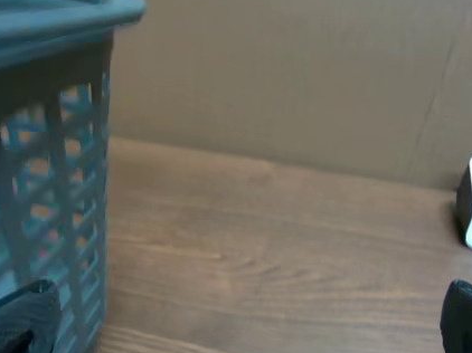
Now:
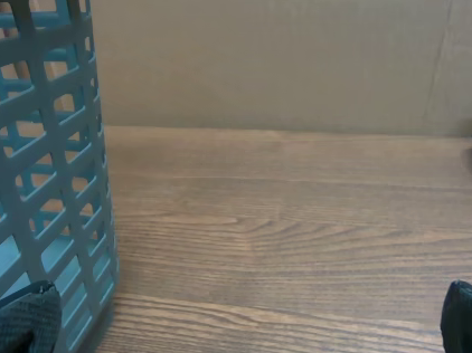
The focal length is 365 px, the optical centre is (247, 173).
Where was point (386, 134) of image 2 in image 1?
[371, 178]
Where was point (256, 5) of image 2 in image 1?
[262, 42]
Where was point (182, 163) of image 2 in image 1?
[174, 187]
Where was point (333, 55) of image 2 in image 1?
[330, 99]
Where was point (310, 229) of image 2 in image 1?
[289, 274]
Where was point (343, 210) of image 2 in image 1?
[322, 257]
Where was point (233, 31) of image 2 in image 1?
[237, 64]
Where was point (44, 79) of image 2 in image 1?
[64, 162]
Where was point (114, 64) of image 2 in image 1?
[117, 78]
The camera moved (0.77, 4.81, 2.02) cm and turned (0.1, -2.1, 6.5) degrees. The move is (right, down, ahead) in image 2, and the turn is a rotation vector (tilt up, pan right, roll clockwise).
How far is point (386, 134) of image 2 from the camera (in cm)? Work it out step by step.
Same point in image 1: (371, 178)
Lens distortion: small
Without the rotation = (371, 178) rotated by (-0.1, 2.1, -6.5) degrees = (386, 164)
Parallax in y = 164 - 134 = 30 px
Pixels from centre = 164 - 173 = -9 px
Depth = (focal length × move down - pixels from centre × move ahead) / parallax = (365 × 4.81 - (-9) × 2.02) / 30 = (1755.65 - (-18.18)) / 30 = 1773.83 / 30 = 59.1 cm
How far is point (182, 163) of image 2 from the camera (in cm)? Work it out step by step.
Same point in image 1: (174, 187)
Lens distortion: small
Without the rotation = (174, 187) rotated by (-0.1, 2.1, -6.5) degrees = (190, 195)
Parallax in y = 195 - 163 = 32 px
Pixels from centre = 195 - 173 = 22 px
Depth = (focal length × move down - pixels from centre × move ahead) / parallax = (365 × 4.81 - 22 × 2.02) / 32 = (1755.65 - 44.44) / 32 = 1711.21 / 32 = 53.5 cm
